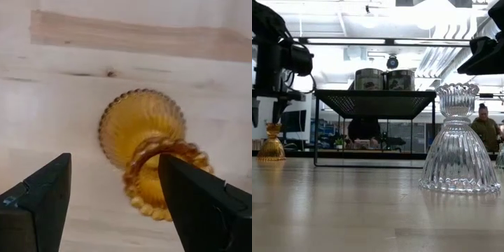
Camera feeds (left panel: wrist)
is the point at 232,108 closer than 45 cm to the camera
True or false? -> true
Is the point at 165,153 more in the foreground than the point at 149,219? True or false? -> true
Tell me the distance from the viewpoint to the point at 61,180. [centimetres] -> 8.2
Tell me the distance between the camera and the point at 10,173. [centimetres] -> 18.9
